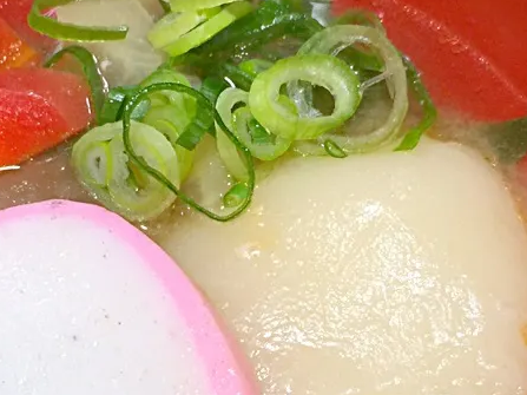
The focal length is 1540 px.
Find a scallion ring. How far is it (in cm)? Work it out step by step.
Position in the image: (166, 176)
Edge pixels: (126, 96), (246, 206)
Apparent size = sqrt((246 - 126)^2 + (206 - 96)^2) = 163 px
Real size ≈ 1.8 cm
Distance from the camera = focal length * real size / apparent size = 1540 * 1.8 / 163 = 17.0 cm
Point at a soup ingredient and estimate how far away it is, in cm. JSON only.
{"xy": [382, 348], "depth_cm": 16.0}
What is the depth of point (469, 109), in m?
0.182
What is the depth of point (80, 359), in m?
0.157
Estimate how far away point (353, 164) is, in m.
0.169
